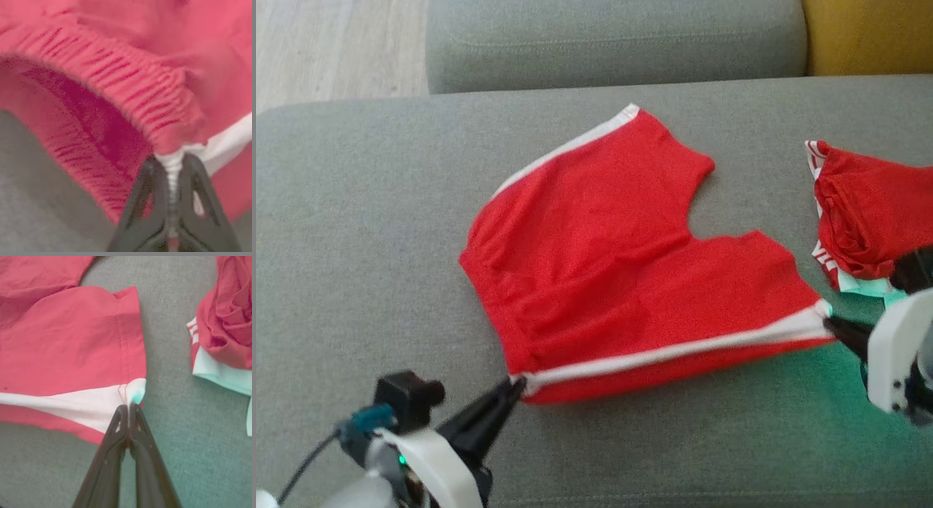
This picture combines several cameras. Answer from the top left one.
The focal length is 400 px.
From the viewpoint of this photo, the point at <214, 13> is 10.2 in away.
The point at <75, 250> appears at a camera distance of 6.5 in.
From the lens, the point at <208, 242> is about 3.0 in away.
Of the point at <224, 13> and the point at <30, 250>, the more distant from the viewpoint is the point at <224, 13>.
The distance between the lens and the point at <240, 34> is 9.7 in.
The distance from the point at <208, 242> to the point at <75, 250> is 4.0 in.
